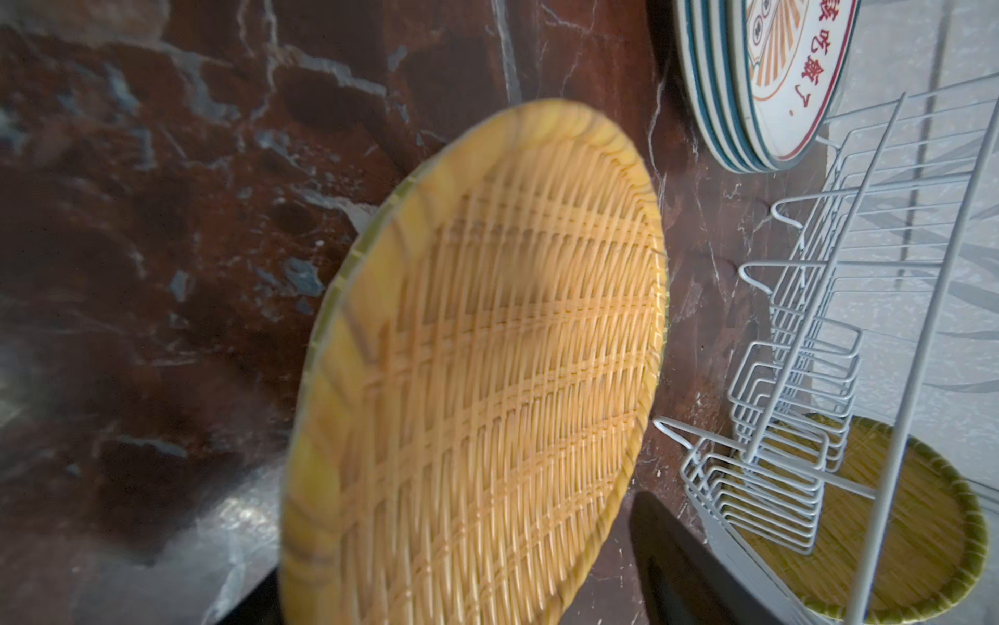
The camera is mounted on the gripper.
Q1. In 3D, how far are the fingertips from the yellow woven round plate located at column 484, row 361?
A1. 40 mm.

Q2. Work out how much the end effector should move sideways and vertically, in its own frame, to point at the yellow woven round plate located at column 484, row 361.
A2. Left by 5 mm / up by 23 mm.

